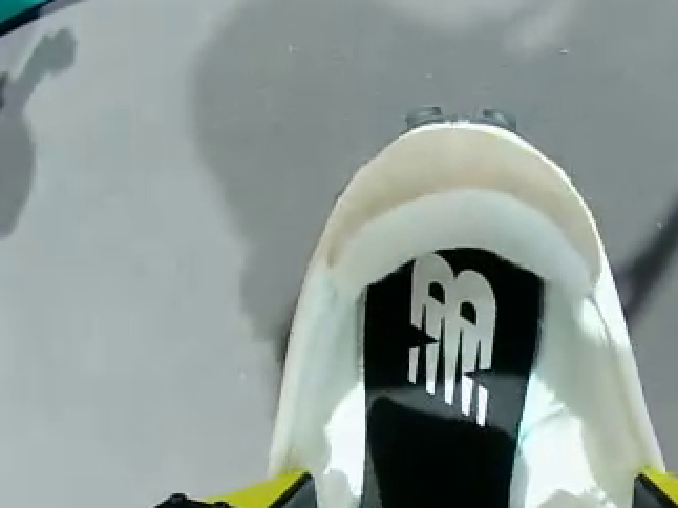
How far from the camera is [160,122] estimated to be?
20.8 centimetres

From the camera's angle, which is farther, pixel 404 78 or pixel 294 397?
pixel 404 78

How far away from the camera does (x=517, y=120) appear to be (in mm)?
174

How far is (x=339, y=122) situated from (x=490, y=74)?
6.8cm

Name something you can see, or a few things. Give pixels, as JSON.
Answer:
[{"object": "dark insole", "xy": [448, 446]}]

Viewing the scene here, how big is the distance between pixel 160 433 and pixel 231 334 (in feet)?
0.24

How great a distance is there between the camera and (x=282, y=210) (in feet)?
0.64

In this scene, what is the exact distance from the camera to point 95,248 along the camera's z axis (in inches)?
8.53

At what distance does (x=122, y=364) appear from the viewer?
21.4 centimetres

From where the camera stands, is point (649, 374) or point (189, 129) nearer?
point (649, 374)

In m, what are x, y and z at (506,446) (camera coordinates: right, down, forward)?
(0.053, 0.063, 0.128)

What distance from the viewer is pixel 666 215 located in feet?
0.53

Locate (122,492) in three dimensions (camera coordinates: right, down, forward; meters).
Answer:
(-0.142, 0.130, 0.220)

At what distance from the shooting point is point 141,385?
21.2cm

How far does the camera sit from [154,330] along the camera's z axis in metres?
0.21

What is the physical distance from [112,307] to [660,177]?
27.5 centimetres

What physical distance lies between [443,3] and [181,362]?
0.676 ft

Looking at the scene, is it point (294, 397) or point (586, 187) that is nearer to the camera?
point (294, 397)
